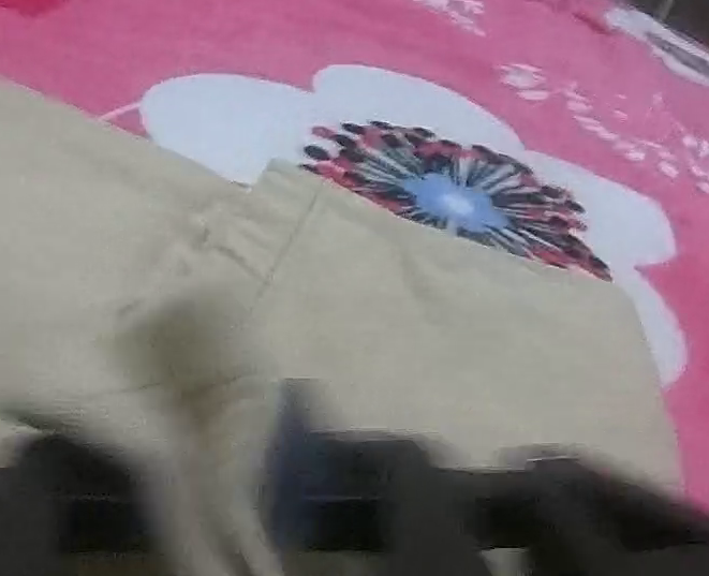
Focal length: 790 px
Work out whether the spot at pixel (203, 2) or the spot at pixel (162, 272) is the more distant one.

The spot at pixel (203, 2).

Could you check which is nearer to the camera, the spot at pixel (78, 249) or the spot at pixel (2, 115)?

The spot at pixel (78, 249).

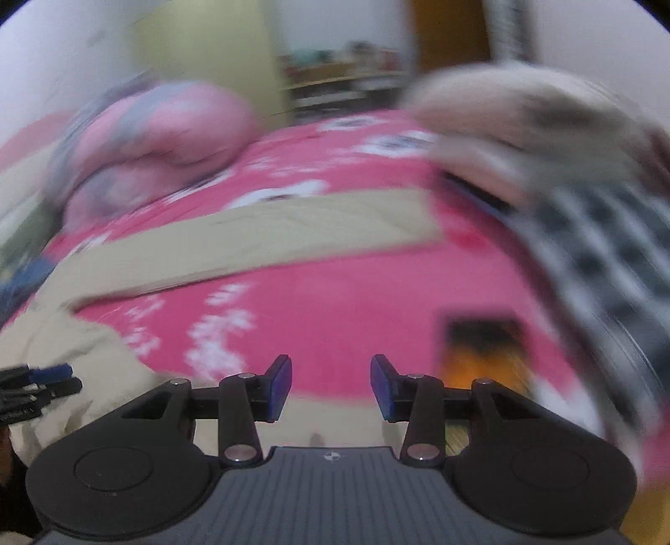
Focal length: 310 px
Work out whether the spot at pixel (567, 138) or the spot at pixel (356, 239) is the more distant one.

The spot at pixel (356, 239).

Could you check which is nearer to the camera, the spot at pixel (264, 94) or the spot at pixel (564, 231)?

The spot at pixel (564, 231).

